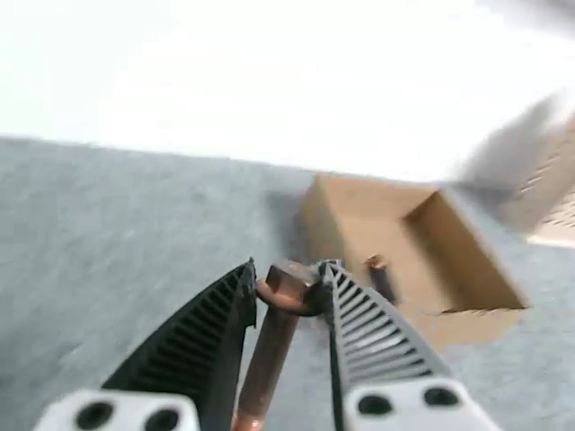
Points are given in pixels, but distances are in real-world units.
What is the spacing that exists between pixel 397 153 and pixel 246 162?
20.0 centimetres

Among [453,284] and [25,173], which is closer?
[25,173]

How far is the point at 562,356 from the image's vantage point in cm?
39.8

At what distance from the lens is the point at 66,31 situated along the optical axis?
1.118 ft

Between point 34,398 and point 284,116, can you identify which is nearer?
point 34,398

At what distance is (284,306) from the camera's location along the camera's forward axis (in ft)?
0.38

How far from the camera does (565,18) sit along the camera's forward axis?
1.491ft

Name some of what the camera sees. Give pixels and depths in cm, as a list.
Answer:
- copper bolt (270, 345): 12.1 cm

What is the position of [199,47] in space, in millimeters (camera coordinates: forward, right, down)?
(377, -81, -156)

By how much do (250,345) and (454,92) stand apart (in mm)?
384

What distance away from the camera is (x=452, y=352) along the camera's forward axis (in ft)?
1.16

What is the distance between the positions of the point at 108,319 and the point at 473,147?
1.642 feet

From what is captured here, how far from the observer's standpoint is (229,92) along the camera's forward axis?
0.41 meters

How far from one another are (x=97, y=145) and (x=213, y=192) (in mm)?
126

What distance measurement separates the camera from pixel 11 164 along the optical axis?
0.35 metres

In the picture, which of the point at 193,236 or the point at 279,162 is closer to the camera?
the point at 193,236

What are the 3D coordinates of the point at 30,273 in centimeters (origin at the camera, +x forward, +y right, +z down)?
(27.8, -17.6, 4.0)

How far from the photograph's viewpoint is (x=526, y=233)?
0.55 m
